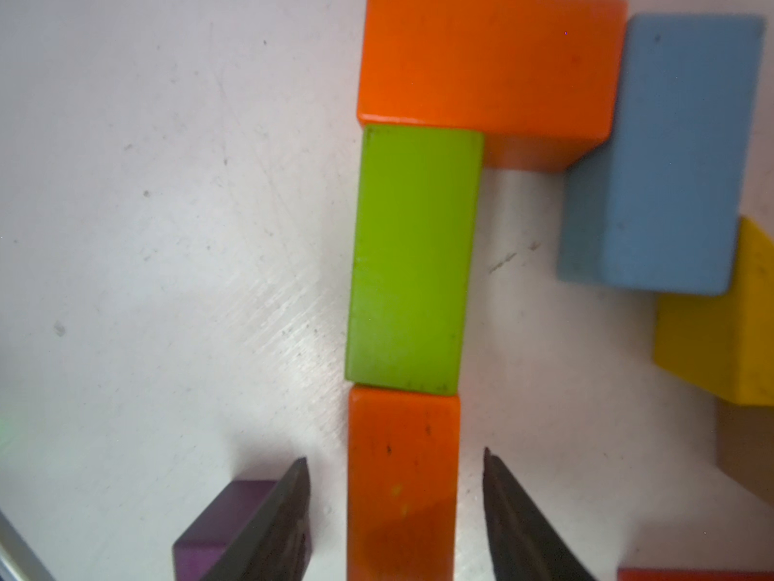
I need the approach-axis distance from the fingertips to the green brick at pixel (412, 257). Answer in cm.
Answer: 1.5 cm.
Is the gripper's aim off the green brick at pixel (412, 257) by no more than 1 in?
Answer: No.
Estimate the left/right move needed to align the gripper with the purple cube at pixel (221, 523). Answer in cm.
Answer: Left 5.7 cm.
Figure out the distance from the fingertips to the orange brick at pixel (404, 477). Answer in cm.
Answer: 1.0 cm.
